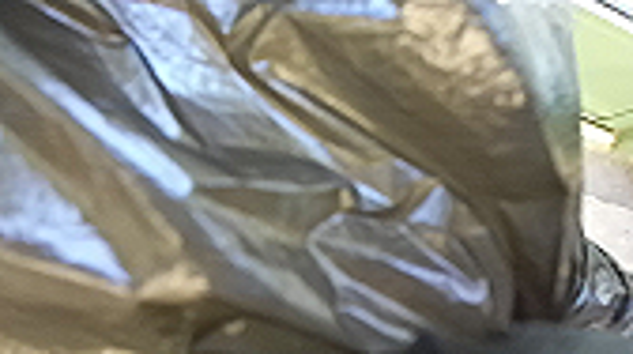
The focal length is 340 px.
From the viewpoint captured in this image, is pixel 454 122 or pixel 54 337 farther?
pixel 454 122

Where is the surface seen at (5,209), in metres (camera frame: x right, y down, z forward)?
(-0.087, 0.009, 0.095)

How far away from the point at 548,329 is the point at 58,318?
160mm

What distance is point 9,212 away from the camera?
0.095 m

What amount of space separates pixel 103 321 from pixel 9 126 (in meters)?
0.067

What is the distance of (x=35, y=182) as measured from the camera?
0.099 m

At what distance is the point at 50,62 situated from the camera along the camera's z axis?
115 mm

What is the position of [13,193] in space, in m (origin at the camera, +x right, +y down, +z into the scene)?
(-0.086, 0.005, 0.097)

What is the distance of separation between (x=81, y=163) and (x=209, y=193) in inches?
1.59

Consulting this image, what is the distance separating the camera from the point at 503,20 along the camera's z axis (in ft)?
0.381

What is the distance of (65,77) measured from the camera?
11.5 cm

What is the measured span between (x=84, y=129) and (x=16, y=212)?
0.031 meters

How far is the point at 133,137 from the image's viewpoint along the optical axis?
11.4cm

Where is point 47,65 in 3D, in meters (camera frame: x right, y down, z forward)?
(-0.090, -0.037, 0.114)

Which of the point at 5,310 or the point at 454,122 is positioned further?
the point at 454,122

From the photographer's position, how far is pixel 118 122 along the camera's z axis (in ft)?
0.374

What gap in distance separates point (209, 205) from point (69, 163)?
0.045 metres

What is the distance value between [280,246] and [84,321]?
0.062 m

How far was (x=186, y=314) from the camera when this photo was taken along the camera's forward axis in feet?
0.345

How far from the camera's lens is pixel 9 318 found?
9.5 cm
